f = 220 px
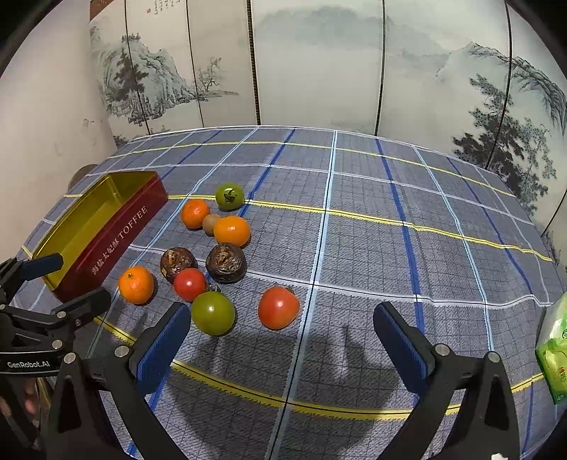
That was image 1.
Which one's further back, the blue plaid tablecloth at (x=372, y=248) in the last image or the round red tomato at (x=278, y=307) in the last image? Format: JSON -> {"answer": "blue plaid tablecloth"}
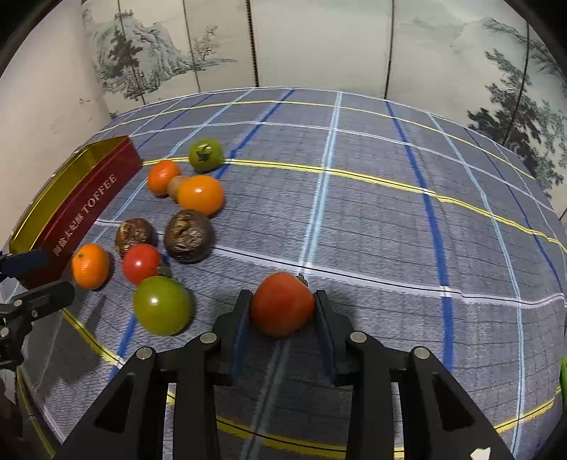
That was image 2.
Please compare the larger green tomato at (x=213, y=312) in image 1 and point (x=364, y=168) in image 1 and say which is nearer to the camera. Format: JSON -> {"answer": "larger green tomato at (x=213, y=312) in image 1"}
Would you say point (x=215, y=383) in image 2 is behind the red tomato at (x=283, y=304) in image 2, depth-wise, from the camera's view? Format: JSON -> {"answer": false}
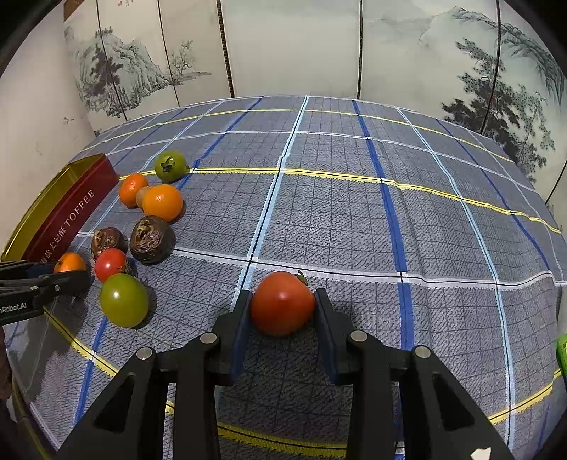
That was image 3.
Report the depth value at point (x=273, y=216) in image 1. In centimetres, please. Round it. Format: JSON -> {"answer_cm": 27}
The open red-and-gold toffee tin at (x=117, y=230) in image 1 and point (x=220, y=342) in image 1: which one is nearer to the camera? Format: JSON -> {"answer": "point (x=220, y=342) in image 1"}
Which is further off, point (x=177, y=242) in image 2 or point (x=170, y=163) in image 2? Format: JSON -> {"answer": "point (x=170, y=163) in image 2"}
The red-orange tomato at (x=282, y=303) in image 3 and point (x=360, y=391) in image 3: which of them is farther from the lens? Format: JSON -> {"answer": "red-orange tomato at (x=282, y=303) in image 3"}
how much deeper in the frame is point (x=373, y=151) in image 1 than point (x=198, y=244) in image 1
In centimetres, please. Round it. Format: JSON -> {"answer_cm": 17}
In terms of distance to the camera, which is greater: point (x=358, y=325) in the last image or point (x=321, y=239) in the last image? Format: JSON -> {"answer": "point (x=321, y=239) in the last image"}
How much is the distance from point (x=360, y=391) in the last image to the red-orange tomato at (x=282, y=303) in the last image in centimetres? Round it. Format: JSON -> {"answer_cm": 6}
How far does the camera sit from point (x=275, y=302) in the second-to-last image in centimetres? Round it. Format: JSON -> {"answer_cm": 10}
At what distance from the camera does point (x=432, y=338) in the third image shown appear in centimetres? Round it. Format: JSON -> {"answer_cm": 10}
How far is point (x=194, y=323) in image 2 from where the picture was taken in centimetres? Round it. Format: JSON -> {"answer_cm": 12}
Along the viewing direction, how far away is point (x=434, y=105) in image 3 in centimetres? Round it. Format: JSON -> {"answer_cm": 51}
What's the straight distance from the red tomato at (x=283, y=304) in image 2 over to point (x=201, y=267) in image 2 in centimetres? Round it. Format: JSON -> {"answer_cm": 8}
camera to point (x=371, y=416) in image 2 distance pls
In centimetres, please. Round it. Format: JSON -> {"answer_cm": 4}
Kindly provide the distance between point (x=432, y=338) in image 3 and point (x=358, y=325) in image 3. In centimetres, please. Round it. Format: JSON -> {"answer_cm": 5}
